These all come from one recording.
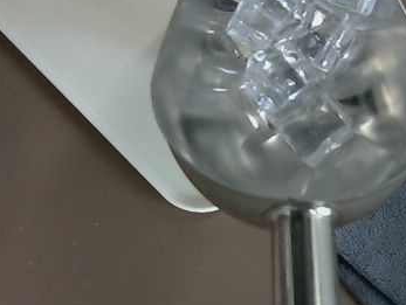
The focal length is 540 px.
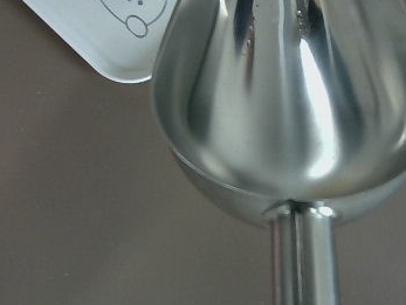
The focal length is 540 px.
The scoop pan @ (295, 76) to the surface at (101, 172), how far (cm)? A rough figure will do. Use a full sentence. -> Measured in 3D, the distance from the scoop pan @ (295, 76) to the surface at (101, 172) is 27 centimeters.
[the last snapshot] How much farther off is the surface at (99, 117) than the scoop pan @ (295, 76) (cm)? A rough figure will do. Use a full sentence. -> The surface at (99, 117) is farther from the camera than the scoop pan @ (295, 76) by 25 centimeters.
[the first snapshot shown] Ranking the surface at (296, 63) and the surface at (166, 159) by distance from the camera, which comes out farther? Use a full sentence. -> From the camera's viewpoint, the farther of the surface at (296, 63) and the surface at (166, 159) is the surface at (166, 159).
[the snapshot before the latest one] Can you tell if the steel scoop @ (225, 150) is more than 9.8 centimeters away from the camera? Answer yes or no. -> Yes
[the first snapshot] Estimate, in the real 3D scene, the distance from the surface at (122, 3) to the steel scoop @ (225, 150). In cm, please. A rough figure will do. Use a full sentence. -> Between the surface at (122, 3) and the steel scoop @ (225, 150), the distance is 31 centimeters.
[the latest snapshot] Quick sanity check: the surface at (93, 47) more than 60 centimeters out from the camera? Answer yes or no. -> No
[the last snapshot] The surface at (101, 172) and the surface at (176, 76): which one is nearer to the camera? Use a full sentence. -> Comparing how far the surface at (101, 172) and the surface at (176, 76) are from the camera, the nearer is the surface at (176, 76).
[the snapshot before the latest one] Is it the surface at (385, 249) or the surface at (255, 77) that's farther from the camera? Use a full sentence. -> Depth comparison of the surface at (385, 249) and the surface at (255, 77): the farther is the surface at (385, 249).
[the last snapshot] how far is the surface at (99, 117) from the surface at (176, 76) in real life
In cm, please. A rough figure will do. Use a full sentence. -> The direct distance between the surface at (176, 76) and the surface at (99, 117) works out to 25 centimeters.
